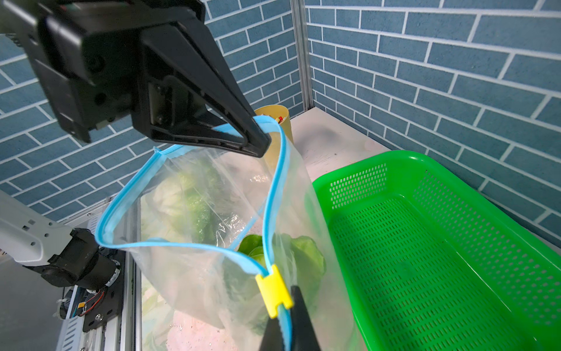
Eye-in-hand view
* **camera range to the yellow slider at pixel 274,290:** 7.9 cm
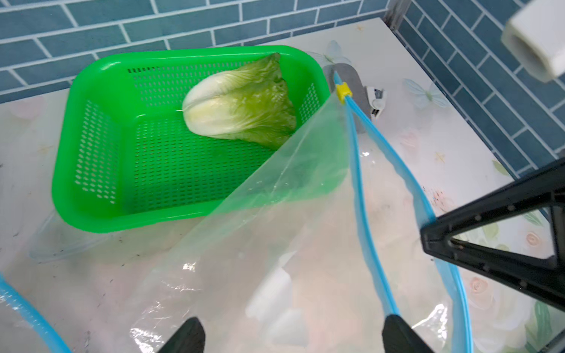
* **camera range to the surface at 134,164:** 42.6 cm
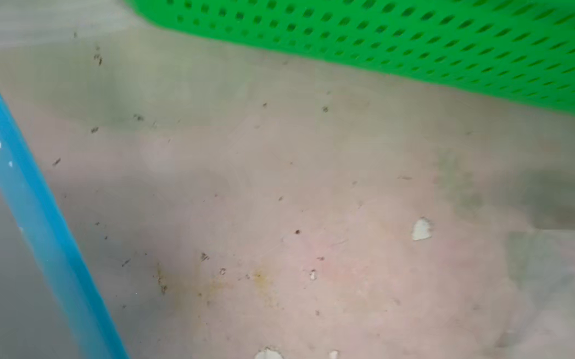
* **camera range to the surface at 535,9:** 14.3 cm
